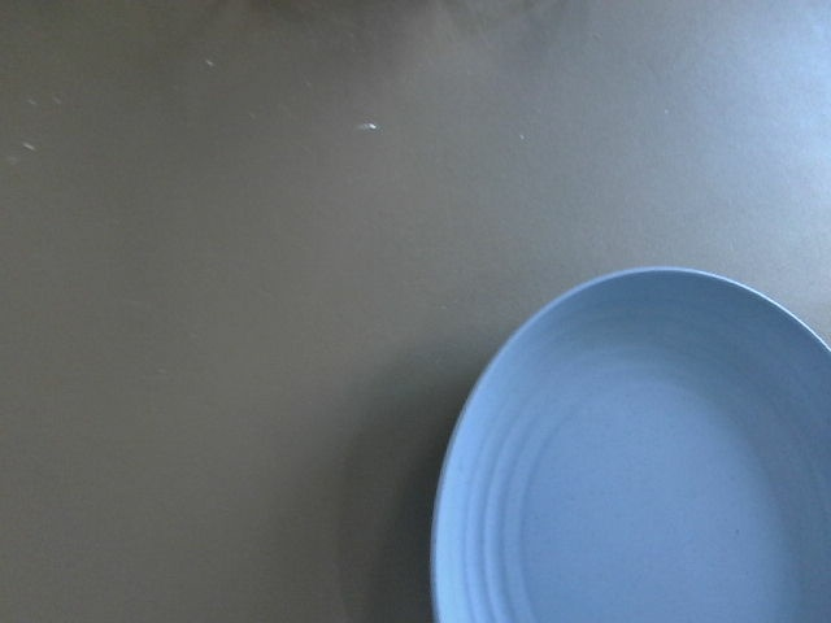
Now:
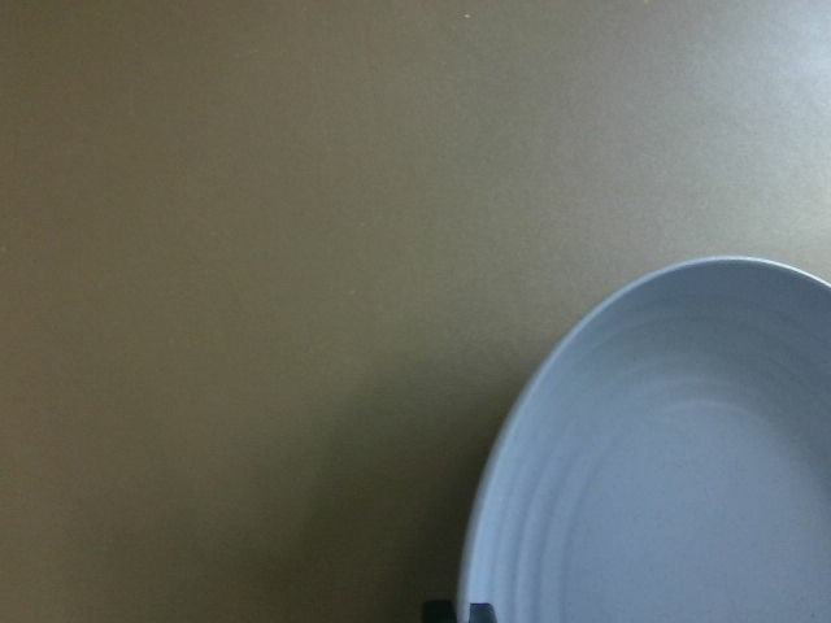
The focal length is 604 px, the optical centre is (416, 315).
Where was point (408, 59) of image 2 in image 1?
[459, 169]
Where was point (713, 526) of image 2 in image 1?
[700, 546]
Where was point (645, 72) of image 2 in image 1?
[652, 168]
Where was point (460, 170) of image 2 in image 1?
[500, 259]
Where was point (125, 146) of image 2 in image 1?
[251, 250]
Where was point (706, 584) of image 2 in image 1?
[694, 593]
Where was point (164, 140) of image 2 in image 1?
[278, 245]
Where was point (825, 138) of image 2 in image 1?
[805, 218]
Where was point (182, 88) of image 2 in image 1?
[290, 203]
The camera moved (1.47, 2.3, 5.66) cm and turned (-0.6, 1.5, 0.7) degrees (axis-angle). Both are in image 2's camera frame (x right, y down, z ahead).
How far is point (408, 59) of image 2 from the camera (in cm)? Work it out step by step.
Same point in image 1: (459, 169)
Lens distortion: small
Corrected for the turn = (459, 169) rotated by (0.6, -1.5, -0.7) degrees = (441, 162)
Shift in y = 162 - 59 = 103 px
Pixels from centre = 162 - 315 = -153 px
Depth = (focal length · move down - pixels from centre · move ahead) / shift = (604 · 2.3 - (-153) · 5.66) / 103 = (1389.2 - (-865.98)) / 103 = 2255.18 / 103 = 21.9 cm
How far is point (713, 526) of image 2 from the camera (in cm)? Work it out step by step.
Same point in image 1: (700, 546)
Lens distortion: small
Corrected for the turn = (700, 546) rotated by (0.6, -1.5, -0.7) degrees = (683, 533)
Shift in x = 683 - 713 = -30 px
Pixels from centre = 683 - 416 = 267 px
Depth = (focal length · move right - pixels from centre · move ahead) / shift = (604 · 1.47 - 267 · 5.66) / (-30) = (887.88 - 1511.22) / (-30) = -623.34 / (-30) = 20.8 cm
